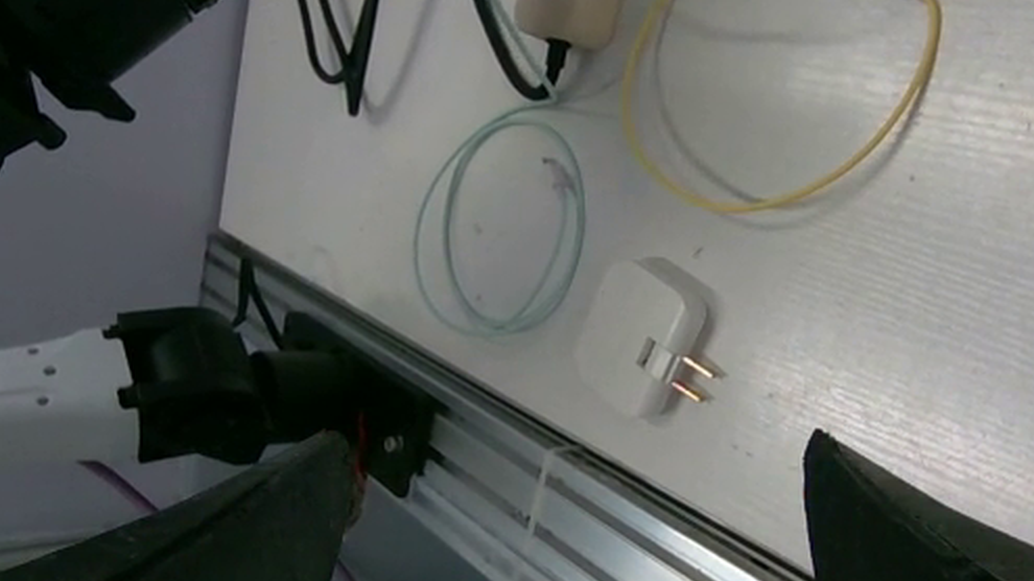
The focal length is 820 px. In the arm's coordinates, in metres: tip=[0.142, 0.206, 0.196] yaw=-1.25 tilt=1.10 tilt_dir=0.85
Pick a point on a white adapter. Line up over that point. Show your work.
White adapter: at (648, 316)
Where the gripper would land: (984, 407)
Gap right in the picture ≈ -0.141 m
Gap up in the picture ≈ 0.036 m
Picture right, in the arm's axes = (cos(yaw), sin(yaw)) = (cos(-1.25), sin(-1.25)) = (0.315, -0.949)
Picture up, in the arm's axes = (-sin(yaw), cos(yaw)) = (0.949, 0.315)
Move = gap right * picture right + gap up * picture up = -0.141 * (0.315, -0.949) + 0.036 * (0.949, 0.315) = (-0.010, 0.145) m
Target = tip + move = (0.142, 0.206) + (-0.010, 0.145) = (0.132, 0.351) m
Distance to move = sqrt((-0.010)^2 + 0.145^2) = 0.145 m
Lined up before moving (within 0.02 m)? 0.145 >= 0.02, so no
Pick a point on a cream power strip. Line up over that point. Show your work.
Cream power strip: at (569, 1)
Where the gripper would land: (984, 407)
Gap right in the picture ≈ -0.178 m
Gap up in the picture ≈ 0.187 m
Picture right, in the arm's axes = (cos(yaw), sin(yaw)) = (cos(-1.25), sin(-1.25)) = (0.315, -0.949)
Picture up, in the arm's axes = (-sin(yaw), cos(yaw)) = (0.949, 0.315)
Move = gap right * picture right + gap up * picture up = -0.178 * (0.315, -0.949) + 0.187 * (0.949, 0.315) = (0.121, 0.228) m
Target = tip + move = (0.142, 0.206) + (0.121, 0.228) = (0.263, 0.434) m
Distance to move = sqrt(0.121^2 + 0.228^2) = 0.258 m
Lined up before moving (within 0.02 m)? 0.258 >= 0.02, so no
